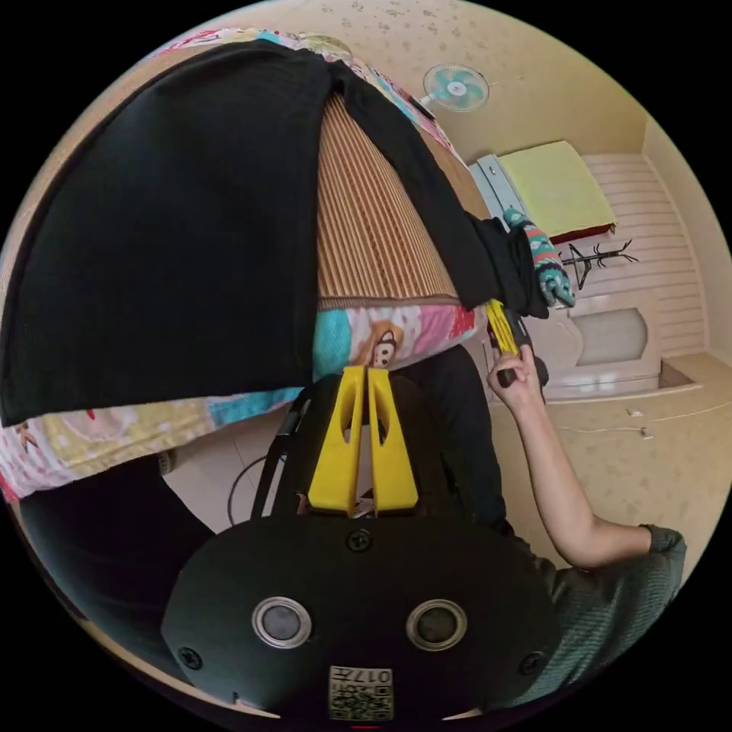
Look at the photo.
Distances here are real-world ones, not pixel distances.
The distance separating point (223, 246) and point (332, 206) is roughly 5.0 inches.
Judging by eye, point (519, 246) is 22.7 inches from the camera.
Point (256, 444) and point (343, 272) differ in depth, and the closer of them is point (343, 272).
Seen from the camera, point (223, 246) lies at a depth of 4.1 inches.
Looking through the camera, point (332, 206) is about 6.9 inches away.
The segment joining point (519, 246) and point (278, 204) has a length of 32.8 inches.
